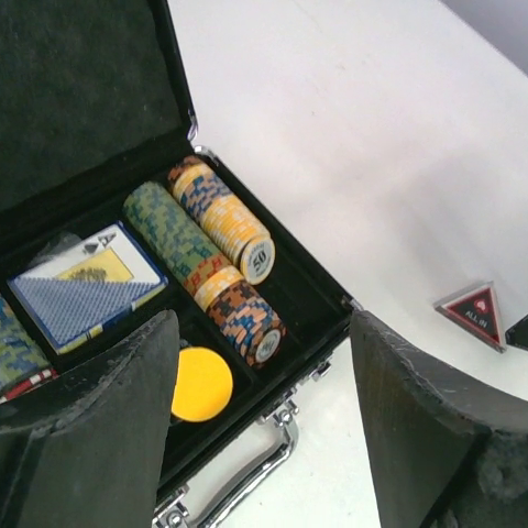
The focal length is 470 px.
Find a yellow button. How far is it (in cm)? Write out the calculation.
Position in the image: (204, 374)
Edge pixels: (198, 422), (209, 349)
Span in pixels = sqrt((209 - 198)**2 + (422 - 349)**2) = 74 px
Physical span ~ 4.9 cm
Distance = focal length * physical span / span in pixels = 470 * 4.9 / 74 = 31.1 cm
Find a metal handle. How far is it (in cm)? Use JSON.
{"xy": [268, 464], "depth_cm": 32.7}
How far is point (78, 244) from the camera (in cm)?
35.1
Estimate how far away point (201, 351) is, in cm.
33.3
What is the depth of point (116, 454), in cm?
8.6
